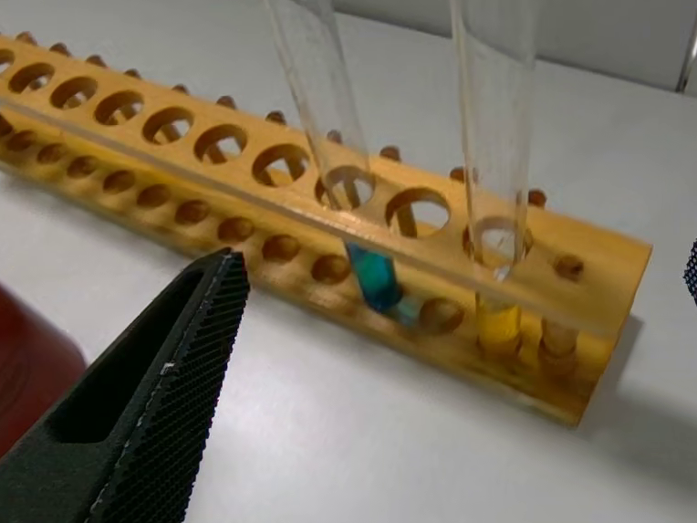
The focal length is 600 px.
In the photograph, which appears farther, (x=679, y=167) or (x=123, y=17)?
(x=123, y=17)

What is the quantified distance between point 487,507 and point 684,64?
0.262 m

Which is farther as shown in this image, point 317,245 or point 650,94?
point 650,94

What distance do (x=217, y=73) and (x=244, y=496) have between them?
0.954 ft

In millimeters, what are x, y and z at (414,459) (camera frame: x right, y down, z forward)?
(27, 81, 239)

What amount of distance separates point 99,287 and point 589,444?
25.6 cm

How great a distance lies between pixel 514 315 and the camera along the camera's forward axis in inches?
8.65

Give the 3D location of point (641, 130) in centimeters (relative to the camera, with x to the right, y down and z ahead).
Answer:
(16.4, -7.4, 31.6)

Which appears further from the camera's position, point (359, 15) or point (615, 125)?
point (359, 15)

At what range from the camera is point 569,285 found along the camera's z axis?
0.174 metres

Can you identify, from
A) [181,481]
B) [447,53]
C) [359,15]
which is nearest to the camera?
[181,481]

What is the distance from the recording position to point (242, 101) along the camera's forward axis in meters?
0.403

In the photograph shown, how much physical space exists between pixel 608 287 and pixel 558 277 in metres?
0.015

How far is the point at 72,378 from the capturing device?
0.839 ft

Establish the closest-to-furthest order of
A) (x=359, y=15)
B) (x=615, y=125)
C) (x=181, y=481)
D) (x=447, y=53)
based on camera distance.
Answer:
(x=181, y=481)
(x=615, y=125)
(x=447, y=53)
(x=359, y=15)

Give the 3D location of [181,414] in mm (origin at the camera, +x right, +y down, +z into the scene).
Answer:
(-26, 24, 95)

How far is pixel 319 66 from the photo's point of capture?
169mm

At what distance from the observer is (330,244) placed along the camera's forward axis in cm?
29.6

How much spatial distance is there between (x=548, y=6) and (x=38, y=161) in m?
0.319

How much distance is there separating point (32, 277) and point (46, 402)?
0.417 ft

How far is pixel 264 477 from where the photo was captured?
24.9 cm

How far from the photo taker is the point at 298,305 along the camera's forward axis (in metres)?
0.296

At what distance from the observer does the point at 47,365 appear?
0.241 meters
